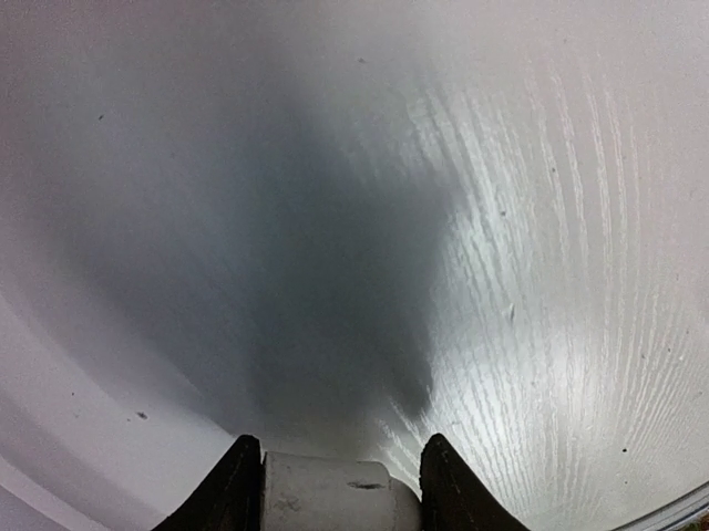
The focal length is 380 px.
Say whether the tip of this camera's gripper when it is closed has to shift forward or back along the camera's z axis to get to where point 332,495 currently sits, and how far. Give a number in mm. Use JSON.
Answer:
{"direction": "back", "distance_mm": 27}

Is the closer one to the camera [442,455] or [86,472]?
[442,455]

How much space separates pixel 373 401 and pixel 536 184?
6.4 cm

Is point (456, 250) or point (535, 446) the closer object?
point (456, 250)

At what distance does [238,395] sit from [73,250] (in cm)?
5.4

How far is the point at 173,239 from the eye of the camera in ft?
0.22

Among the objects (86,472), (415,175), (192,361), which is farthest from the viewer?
(86,472)

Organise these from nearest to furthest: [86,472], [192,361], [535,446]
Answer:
[192,361] → [535,446] → [86,472]

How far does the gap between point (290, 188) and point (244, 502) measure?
67mm

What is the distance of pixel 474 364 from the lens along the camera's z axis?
8.3 centimetres

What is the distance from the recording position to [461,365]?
8.3cm

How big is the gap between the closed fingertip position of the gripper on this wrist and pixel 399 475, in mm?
38

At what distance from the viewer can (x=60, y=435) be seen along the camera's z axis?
124mm

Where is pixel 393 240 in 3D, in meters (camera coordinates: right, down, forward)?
(0.009, -0.003, 0.065)

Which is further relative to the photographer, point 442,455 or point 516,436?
point 516,436

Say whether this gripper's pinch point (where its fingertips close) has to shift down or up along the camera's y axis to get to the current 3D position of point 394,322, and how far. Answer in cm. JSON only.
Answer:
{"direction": "up", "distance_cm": 3.9}

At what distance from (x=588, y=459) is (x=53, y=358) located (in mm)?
202

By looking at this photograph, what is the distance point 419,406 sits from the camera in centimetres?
9.2

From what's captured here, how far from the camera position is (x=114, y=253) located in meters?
0.07

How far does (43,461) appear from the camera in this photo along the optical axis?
0.505 feet

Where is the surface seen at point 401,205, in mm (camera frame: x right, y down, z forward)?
(9, -9, 62)

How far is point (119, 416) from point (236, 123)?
0.354 ft

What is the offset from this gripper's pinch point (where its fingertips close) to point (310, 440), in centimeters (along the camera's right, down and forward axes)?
(-1.0, 0.2, 1.0)

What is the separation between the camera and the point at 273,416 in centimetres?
9.6

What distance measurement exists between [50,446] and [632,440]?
0.893ft

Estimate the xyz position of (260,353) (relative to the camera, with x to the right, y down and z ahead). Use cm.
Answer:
(-1.9, 2.1, 8.2)

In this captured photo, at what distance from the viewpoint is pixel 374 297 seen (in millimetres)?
72
